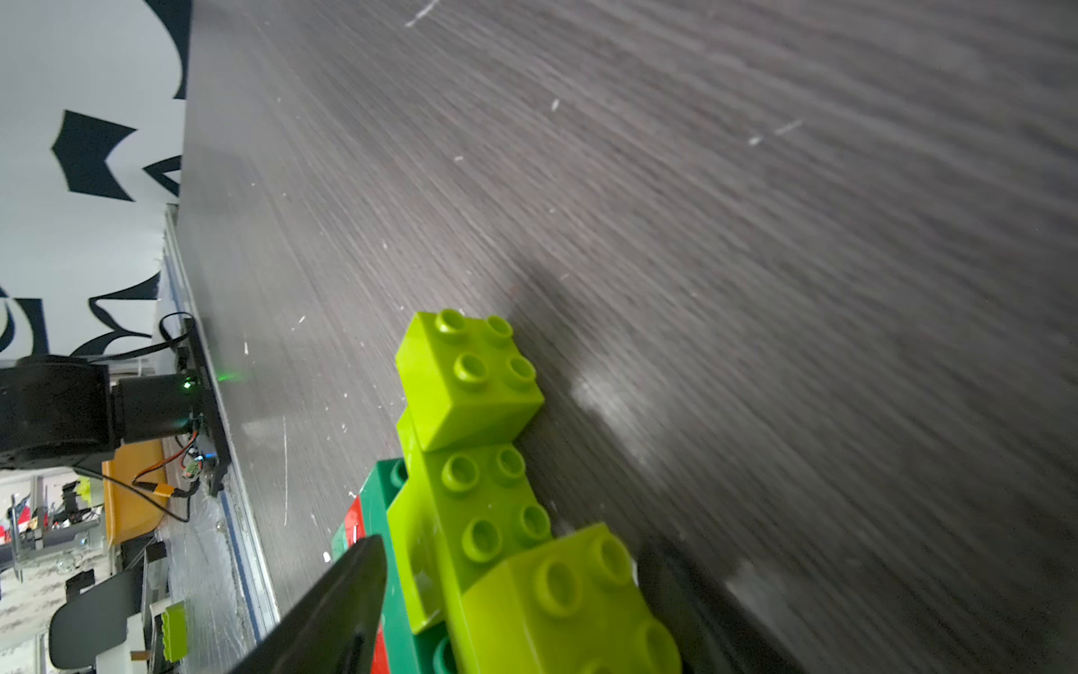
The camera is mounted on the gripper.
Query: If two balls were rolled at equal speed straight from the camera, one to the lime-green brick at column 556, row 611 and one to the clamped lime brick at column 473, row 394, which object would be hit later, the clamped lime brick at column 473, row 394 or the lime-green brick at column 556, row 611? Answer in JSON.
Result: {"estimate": "the clamped lime brick"}
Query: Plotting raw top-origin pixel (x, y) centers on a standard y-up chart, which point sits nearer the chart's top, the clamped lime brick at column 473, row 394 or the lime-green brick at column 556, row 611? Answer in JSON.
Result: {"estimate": "the lime-green brick"}
